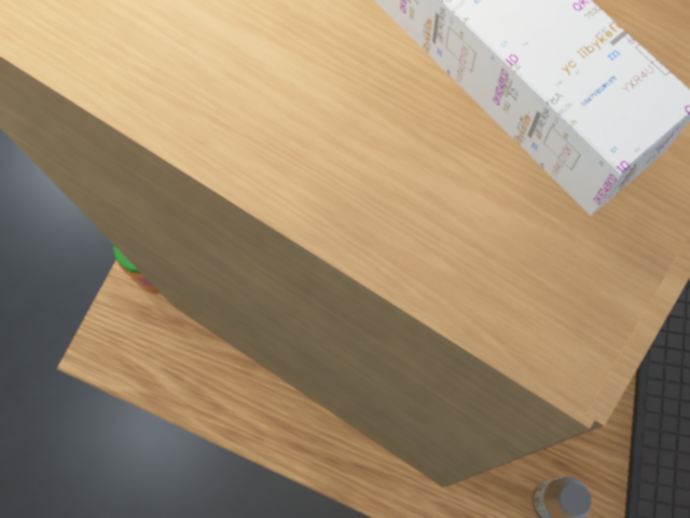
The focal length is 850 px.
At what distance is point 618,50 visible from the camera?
294 mm

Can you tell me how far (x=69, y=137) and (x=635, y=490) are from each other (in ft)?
2.452

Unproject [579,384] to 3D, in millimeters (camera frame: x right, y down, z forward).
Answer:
(84, 45, 304)

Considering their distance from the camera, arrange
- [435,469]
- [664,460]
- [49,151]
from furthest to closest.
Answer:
[664,460], [435,469], [49,151]

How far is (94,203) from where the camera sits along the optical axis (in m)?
0.596

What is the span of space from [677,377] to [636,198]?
2.311ft

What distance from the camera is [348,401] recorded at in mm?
740

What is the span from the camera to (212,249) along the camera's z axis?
45.8 cm

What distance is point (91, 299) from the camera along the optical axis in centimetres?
179.9

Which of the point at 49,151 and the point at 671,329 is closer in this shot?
the point at 49,151

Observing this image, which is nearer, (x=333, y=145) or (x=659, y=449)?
(x=333, y=145)

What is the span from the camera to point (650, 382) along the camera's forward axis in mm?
957

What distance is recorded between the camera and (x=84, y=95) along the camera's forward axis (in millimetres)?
344

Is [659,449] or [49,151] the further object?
[659,449]

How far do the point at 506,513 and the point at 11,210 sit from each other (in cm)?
135.3

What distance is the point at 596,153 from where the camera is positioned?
28.6cm

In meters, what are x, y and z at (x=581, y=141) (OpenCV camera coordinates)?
(0.080, -0.040, 0.289)

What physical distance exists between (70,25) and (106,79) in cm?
3.0

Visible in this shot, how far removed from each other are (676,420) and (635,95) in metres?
0.746

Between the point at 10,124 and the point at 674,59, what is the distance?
1.217ft

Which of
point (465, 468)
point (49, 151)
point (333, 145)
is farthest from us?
point (465, 468)

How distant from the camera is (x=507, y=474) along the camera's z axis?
0.950 meters

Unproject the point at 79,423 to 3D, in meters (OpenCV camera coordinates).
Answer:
(-0.539, 0.334, 1.724)
